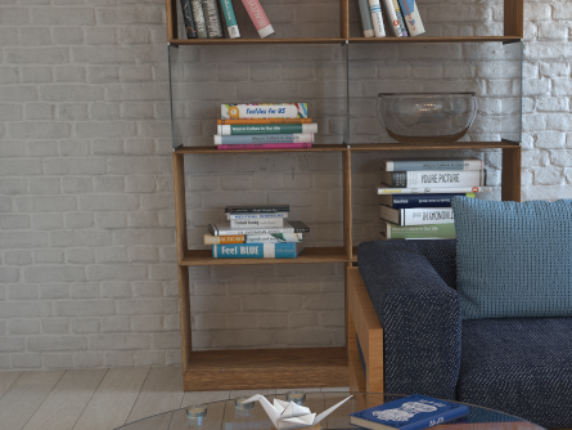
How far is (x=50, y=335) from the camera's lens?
4.76m

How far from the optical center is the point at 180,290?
432 cm

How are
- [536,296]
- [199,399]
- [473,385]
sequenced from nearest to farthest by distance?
[473,385] < [536,296] < [199,399]

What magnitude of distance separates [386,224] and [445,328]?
1.66 m

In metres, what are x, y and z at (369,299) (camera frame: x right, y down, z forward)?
(0.25, 0.25, 3.34)

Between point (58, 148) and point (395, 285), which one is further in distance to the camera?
point (58, 148)

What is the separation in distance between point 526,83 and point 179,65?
4.65ft

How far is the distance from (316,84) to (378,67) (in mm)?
261

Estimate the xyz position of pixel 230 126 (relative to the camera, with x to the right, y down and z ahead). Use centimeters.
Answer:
(-20, -33, 429)

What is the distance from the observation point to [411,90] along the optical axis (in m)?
4.64

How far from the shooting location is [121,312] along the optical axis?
4.74 metres

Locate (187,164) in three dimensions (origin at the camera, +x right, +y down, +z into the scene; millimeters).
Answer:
(-403, -203, 4677)

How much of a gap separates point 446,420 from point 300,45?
244cm

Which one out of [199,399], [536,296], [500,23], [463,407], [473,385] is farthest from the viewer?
[500,23]

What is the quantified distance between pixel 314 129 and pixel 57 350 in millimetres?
1465

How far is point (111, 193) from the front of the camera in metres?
4.69

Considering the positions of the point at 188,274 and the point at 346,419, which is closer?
the point at 346,419

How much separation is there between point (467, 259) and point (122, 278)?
170 centimetres

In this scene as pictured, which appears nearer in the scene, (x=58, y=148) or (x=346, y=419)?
(x=346, y=419)

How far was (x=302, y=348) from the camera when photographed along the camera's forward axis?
15.4ft

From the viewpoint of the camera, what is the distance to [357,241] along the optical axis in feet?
15.5

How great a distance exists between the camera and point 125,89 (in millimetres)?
4640

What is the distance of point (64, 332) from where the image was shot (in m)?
4.76
